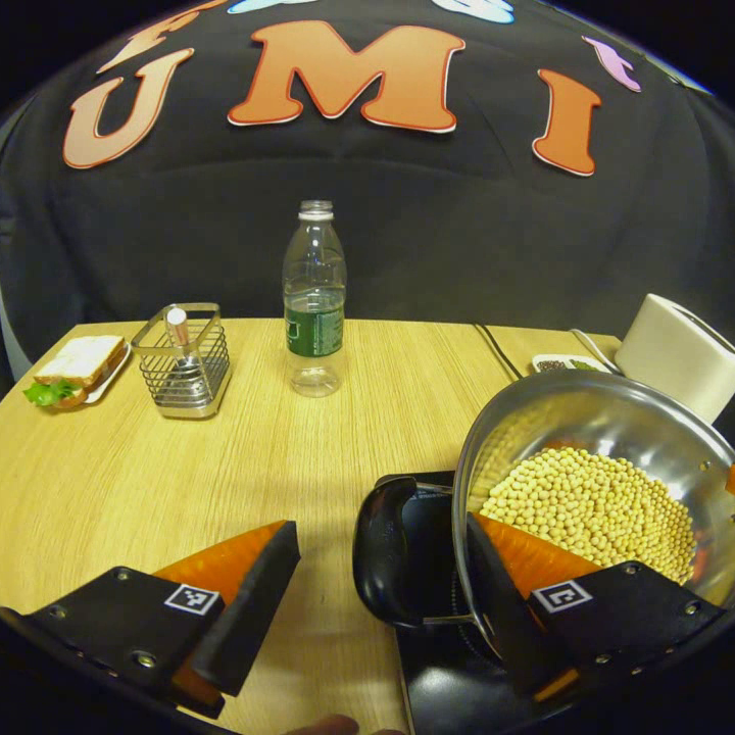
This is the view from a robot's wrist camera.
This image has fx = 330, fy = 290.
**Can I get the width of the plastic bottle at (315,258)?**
~6.0 cm.

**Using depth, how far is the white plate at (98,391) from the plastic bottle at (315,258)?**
~33.2 cm.

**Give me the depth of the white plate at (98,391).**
~31.2 cm.

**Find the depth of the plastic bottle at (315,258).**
~28.5 cm.

